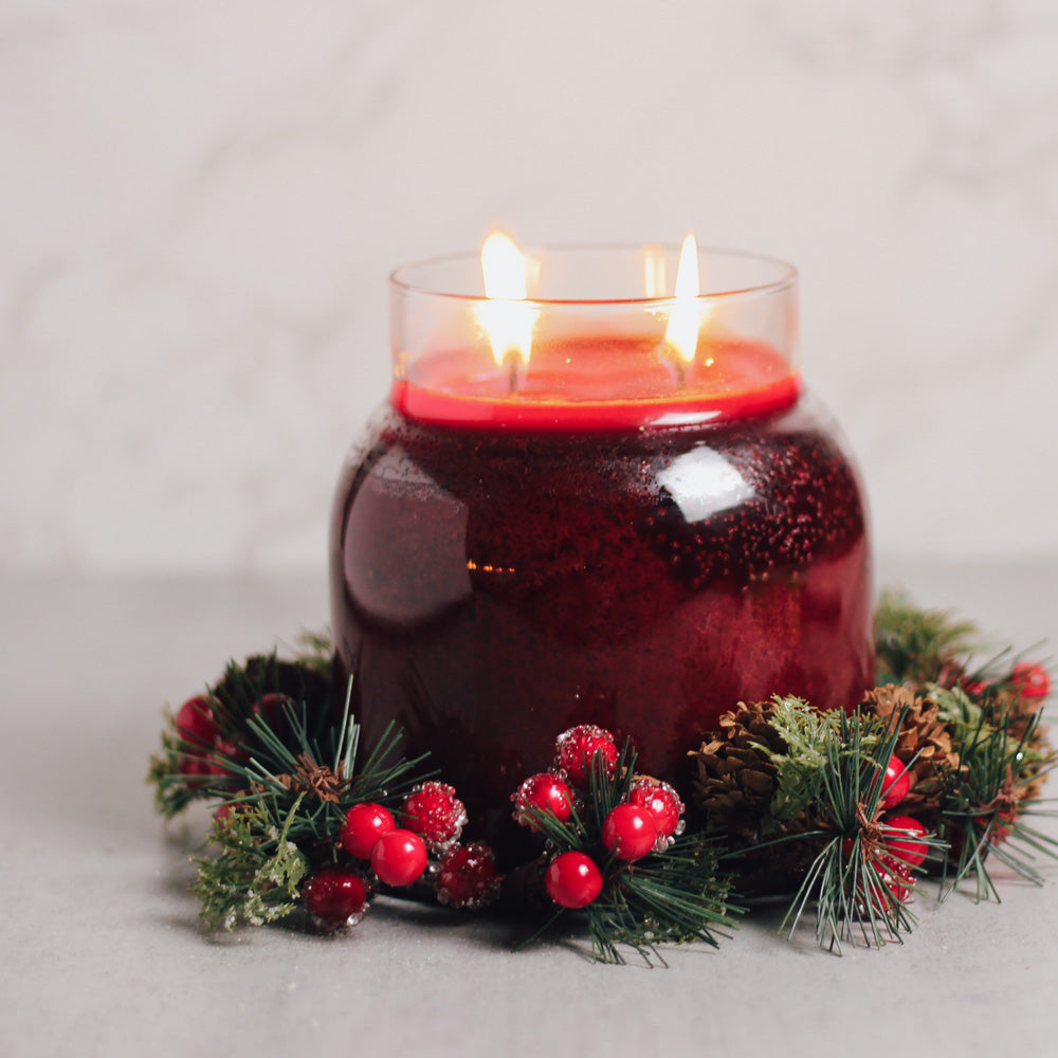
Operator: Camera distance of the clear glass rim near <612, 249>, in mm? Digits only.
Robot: 601
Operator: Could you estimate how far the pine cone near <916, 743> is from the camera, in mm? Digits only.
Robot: 529
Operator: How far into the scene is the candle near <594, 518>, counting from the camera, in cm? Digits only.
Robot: 51.4
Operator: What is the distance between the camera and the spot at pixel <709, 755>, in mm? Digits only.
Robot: 518
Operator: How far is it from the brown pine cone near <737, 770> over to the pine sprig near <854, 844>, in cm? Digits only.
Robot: 2.9
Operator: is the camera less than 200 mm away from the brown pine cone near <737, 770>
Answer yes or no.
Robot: no
